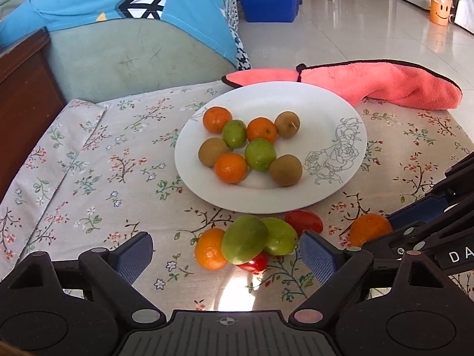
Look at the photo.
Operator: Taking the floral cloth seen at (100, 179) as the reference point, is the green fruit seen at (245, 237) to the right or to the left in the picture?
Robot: right
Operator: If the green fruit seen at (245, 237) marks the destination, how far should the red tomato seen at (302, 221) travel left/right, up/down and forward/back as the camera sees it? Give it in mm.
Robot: 46 left; 5 down; 30 back
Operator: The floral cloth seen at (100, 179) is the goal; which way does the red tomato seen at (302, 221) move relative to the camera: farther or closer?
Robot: farther
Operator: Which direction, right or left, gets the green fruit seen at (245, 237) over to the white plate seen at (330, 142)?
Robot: right
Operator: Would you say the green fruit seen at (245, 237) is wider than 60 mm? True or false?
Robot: false
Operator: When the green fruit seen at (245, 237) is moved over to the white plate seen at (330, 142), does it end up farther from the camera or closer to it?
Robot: farther
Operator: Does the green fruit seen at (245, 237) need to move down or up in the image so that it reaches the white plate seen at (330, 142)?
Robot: up
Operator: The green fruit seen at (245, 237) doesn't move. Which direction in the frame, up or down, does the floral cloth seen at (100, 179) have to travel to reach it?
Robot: down
